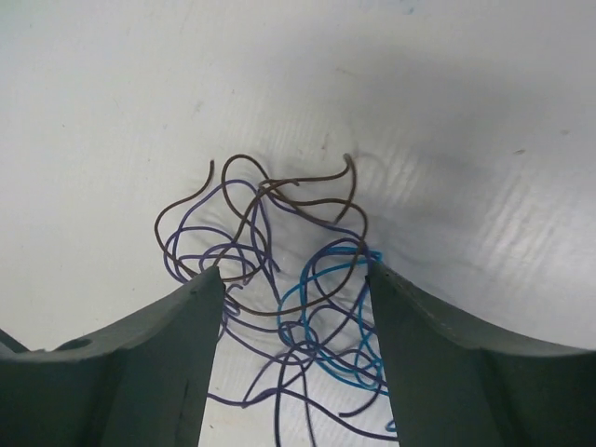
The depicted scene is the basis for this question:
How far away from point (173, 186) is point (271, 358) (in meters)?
0.115

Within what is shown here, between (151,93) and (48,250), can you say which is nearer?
(151,93)

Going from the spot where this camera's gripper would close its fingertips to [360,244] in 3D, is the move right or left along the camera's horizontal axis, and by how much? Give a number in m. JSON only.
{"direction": "right", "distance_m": 0.032}

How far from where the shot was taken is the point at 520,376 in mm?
50

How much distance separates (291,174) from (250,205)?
1.11 inches

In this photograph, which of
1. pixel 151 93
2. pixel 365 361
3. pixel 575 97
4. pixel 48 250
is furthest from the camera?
pixel 48 250

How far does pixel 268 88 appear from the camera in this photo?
18.6 centimetres

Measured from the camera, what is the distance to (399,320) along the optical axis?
0.352ft

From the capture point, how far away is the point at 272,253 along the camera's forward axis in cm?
19.8

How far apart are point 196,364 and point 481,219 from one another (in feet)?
0.429

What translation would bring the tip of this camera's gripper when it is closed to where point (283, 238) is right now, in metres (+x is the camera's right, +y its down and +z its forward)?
(-0.007, -0.012, 0.046)

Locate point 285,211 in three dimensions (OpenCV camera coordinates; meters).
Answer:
(-0.007, -0.009, 0.192)

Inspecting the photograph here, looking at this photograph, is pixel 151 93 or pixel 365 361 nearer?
pixel 365 361

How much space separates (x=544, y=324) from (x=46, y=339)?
0.329 m

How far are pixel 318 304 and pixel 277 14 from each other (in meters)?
0.149

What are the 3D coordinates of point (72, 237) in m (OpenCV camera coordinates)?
(-0.158, 0.006, 0.252)

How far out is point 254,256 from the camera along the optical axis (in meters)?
0.203

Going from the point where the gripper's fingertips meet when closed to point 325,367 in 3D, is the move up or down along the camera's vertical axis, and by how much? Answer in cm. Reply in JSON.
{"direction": "down", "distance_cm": 5.8}

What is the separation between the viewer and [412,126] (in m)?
0.165

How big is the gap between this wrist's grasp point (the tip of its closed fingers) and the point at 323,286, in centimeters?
4.6

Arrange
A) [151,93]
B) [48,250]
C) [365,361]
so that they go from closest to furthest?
1. [365,361]
2. [151,93]
3. [48,250]

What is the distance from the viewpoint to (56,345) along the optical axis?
10.82 inches

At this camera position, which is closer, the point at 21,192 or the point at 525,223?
the point at 525,223

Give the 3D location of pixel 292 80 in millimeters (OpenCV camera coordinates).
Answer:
(-3, -74, 181)

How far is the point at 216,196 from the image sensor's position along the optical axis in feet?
0.675

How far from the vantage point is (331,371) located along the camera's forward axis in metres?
0.196

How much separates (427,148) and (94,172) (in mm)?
205
